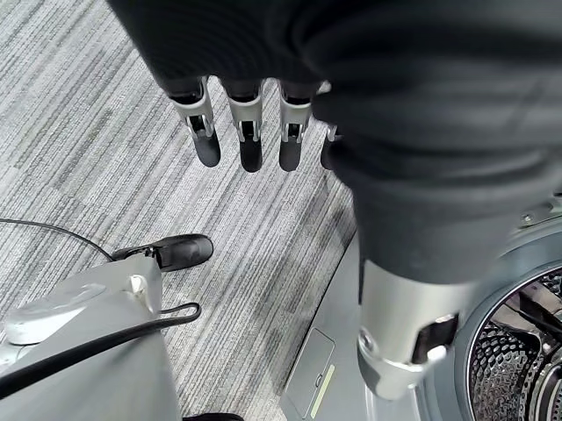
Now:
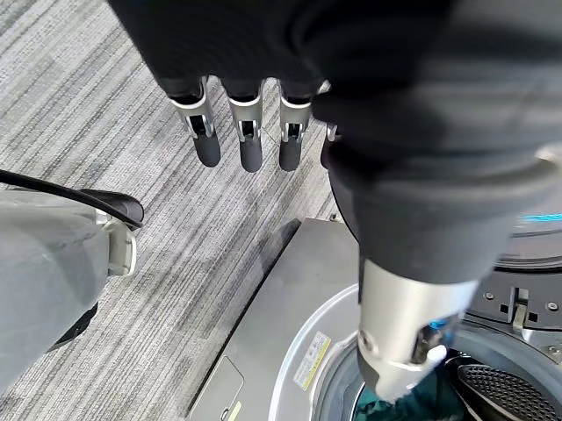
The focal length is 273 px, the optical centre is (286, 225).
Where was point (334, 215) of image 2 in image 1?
hidden
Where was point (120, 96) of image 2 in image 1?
hidden
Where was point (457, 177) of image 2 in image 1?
on the gripper
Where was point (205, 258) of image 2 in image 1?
[282, 231]
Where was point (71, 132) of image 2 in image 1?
[168, 131]
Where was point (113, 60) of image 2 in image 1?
hidden
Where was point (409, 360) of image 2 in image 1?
on the gripper
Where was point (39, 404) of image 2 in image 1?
hidden
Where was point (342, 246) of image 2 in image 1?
hidden
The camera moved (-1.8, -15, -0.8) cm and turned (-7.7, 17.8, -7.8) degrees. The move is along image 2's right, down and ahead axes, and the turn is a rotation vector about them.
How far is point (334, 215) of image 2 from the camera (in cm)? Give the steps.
Same point in image 1: hidden, so can't triangulate
Depth ≈ 80.5 cm
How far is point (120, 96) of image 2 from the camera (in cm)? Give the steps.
Same point in image 1: hidden, so can't triangulate
Depth ≈ 46.0 cm
